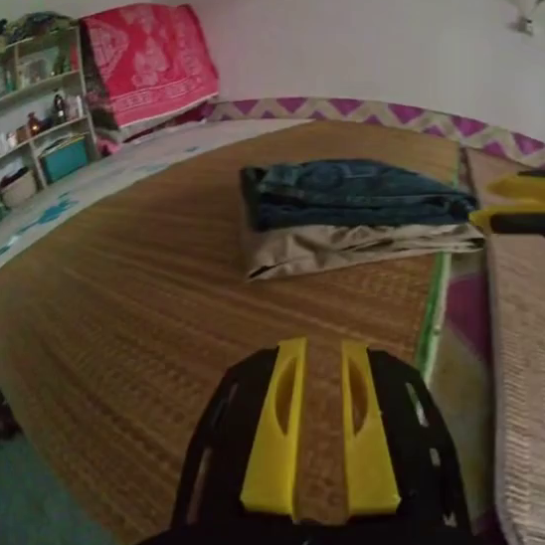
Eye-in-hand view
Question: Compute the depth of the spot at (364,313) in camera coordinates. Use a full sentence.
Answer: The spot at (364,313) has a depth from the camera of 30.9 cm.

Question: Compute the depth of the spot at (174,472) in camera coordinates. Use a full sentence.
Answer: The spot at (174,472) has a depth from the camera of 18.9 cm.

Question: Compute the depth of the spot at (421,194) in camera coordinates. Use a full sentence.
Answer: The spot at (421,194) has a depth from the camera of 41.1 cm.

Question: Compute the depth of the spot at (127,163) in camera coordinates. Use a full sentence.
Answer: The spot at (127,163) has a depth from the camera of 128.0 cm.

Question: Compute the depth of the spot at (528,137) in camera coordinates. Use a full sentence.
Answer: The spot at (528,137) has a depth from the camera of 112.5 cm.

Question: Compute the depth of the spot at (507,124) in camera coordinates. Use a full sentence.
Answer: The spot at (507,124) has a depth from the camera of 117.1 cm.

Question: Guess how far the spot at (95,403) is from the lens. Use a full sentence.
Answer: Seen from the camera, the spot at (95,403) lies at a depth of 25.5 cm.

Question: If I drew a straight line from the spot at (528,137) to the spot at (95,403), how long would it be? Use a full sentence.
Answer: A straight line from the spot at (528,137) to the spot at (95,403) would be 208.7 cm long.

